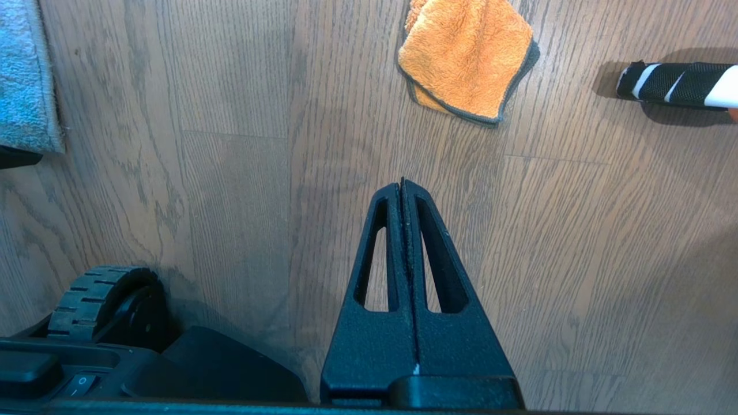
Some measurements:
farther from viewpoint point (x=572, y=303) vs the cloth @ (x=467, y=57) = point (x=572, y=303)
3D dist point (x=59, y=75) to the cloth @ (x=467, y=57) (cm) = 46.0
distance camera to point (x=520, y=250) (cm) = 47.5
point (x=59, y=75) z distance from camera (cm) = 42.8
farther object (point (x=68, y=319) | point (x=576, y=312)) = point (x=576, y=312)
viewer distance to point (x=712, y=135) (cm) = 41.5
